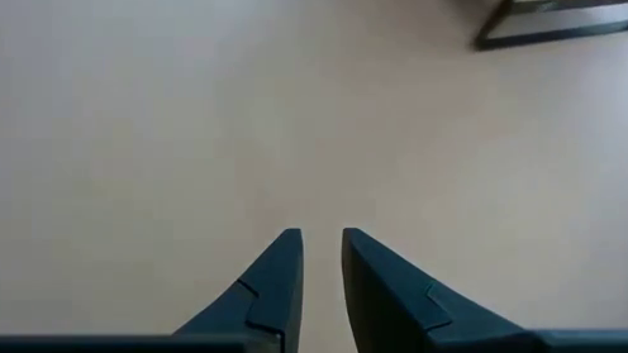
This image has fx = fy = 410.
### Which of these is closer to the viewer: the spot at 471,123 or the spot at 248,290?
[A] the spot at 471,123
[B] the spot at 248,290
[B]

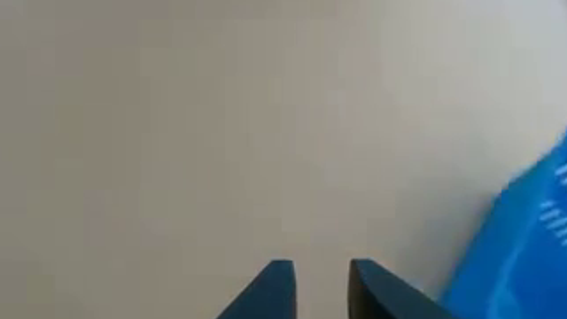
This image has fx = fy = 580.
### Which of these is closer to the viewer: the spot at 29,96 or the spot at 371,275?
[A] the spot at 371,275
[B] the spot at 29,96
[A]

